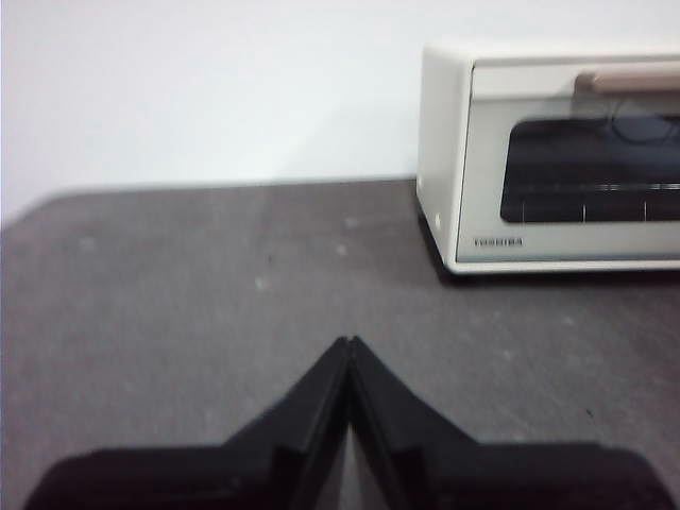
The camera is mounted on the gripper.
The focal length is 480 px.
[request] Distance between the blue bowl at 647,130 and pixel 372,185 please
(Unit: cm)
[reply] I get 40 centimeters.
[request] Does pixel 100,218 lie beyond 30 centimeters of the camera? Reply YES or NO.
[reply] YES
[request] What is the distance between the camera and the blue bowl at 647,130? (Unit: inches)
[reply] Roughly 14 inches from the viewpoint.
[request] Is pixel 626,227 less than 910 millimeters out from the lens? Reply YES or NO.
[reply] YES
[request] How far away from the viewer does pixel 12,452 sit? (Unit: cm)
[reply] Roughly 28 centimeters from the viewpoint.
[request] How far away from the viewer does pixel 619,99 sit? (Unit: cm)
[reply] About 35 centimeters.
